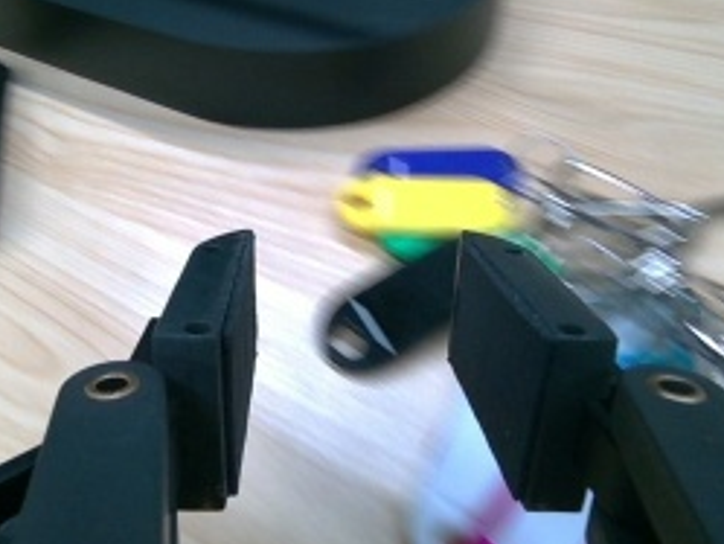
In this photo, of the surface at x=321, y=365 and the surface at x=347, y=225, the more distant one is the surface at x=347, y=225.
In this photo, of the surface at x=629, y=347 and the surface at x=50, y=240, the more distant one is the surface at x=50, y=240.
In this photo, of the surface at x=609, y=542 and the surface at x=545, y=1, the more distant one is the surface at x=545, y=1.
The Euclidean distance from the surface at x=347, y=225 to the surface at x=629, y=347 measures 7.5cm.
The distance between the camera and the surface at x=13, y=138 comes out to 19.7cm.
